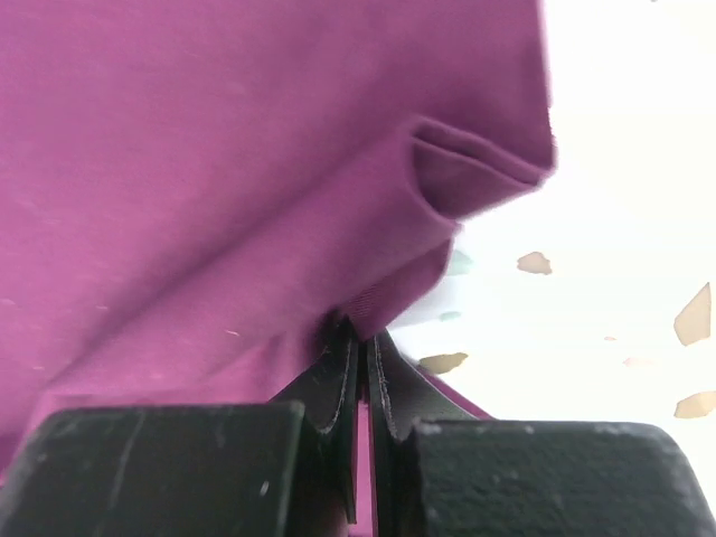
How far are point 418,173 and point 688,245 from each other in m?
0.077

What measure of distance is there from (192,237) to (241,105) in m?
0.040

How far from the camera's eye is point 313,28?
0.091 metres

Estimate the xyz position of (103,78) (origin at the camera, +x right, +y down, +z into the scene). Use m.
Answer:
(-0.061, -0.046, 0.101)

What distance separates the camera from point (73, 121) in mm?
107

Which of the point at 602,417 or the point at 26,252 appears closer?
the point at 602,417

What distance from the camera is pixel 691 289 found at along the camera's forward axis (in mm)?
125

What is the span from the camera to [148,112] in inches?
4.10

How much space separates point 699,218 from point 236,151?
0.118 m

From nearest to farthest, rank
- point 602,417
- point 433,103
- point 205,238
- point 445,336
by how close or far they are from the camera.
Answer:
point 602,417
point 433,103
point 205,238
point 445,336

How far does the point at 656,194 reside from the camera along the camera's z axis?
10.9 cm

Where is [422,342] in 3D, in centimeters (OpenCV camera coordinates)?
(1.9, 2.3, 15.4)

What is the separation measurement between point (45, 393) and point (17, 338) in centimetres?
3.8

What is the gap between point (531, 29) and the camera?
89 mm

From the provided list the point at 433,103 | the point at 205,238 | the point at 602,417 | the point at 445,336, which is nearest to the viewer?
the point at 602,417

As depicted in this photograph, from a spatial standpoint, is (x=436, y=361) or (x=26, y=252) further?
(x=436, y=361)

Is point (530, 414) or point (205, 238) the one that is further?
point (205, 238)

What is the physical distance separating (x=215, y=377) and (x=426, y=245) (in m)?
0.099

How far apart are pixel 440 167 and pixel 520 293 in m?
0.053

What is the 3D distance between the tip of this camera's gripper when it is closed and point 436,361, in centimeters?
3.1

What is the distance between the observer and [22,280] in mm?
133

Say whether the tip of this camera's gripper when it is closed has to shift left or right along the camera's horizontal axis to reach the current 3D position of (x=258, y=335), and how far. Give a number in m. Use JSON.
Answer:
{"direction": "left", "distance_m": 0.033}

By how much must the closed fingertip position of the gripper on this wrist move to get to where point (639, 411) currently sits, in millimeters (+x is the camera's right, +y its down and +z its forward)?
(103, 33, 13)

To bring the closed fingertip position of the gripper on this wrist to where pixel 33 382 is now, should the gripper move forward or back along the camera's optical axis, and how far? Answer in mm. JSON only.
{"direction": "forward", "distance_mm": 21}

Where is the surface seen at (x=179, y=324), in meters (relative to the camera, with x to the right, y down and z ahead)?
(-0.058, 0.015, 0.137)

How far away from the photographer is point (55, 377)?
16.9cm

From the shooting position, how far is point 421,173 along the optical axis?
0.105m
